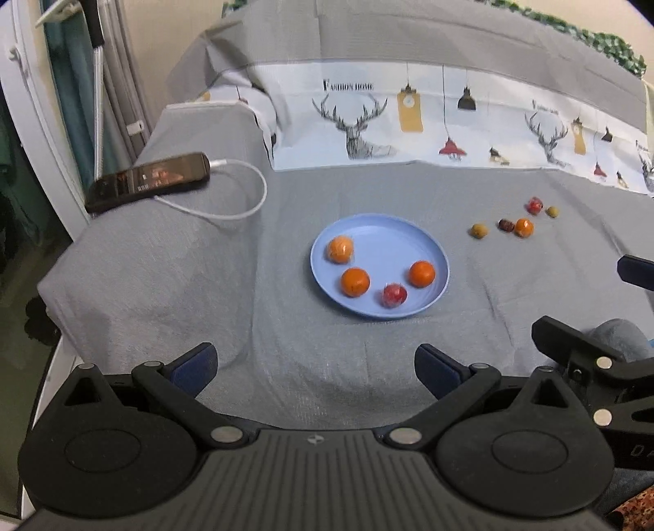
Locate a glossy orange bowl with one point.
I'd need a view that shows the glossy orange bowl, and this one doesn't.

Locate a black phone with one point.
149,181

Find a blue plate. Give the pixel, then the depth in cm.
425,241, 45.4 cm

